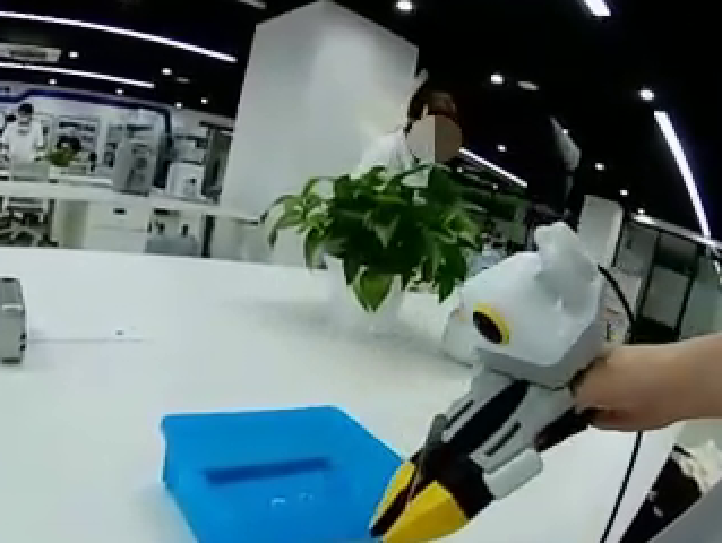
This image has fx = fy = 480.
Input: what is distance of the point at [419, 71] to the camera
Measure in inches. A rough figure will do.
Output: It's about 148in away.
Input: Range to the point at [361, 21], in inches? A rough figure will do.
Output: 120in or so.
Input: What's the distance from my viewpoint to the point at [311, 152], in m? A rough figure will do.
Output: Somewhere near 3.03m.
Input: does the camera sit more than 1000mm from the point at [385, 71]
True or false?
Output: true
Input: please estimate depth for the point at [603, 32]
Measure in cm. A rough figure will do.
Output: The point at [603, 32] sits about 259cm away.
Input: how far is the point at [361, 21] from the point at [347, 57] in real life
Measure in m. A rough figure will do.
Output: roughly 0.32m
